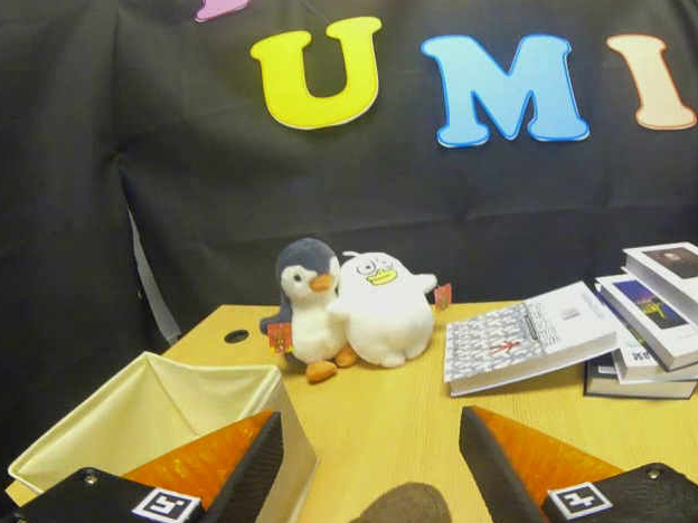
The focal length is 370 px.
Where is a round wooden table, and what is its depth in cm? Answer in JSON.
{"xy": [405, 426], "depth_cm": 43.5}
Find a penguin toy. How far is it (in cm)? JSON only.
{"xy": [309, 306], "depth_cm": 55.5}
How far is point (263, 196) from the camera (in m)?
0.884
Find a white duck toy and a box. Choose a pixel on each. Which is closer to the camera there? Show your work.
White duck toy: at (383, 308), depth ≈ 54.5 cm
Box: at (170, 403), depth ≈ 36.9 cm
Depths: 36.9 < 54.5
Closer: box
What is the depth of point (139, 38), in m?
0.730
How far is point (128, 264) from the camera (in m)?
0.943
